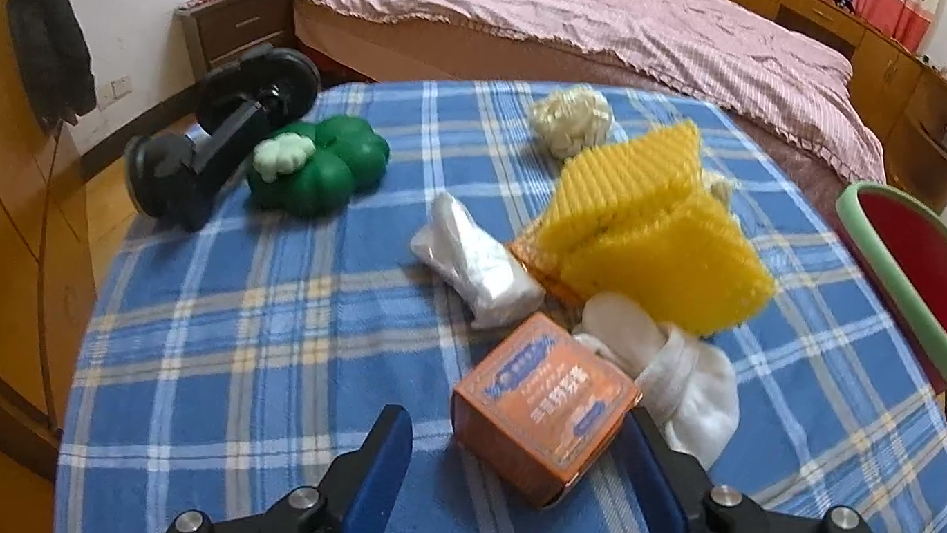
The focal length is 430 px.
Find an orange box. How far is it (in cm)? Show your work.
Position in the image: (540, 407)
Opposite edges: (483, 359), (598, 456)
Apparent size = √((598 − 483)² + (456 − 359)²) = 150 px
True size ≈ 4.8 cm
Depth = focal length × true size / apparent size = 430 × 4.8 / 150 = 13.8 cm
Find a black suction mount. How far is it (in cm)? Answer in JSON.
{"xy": [175, 176], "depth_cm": 17.8}
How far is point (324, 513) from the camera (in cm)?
6.9
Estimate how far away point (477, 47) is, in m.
0.877
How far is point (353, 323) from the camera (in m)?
0.190
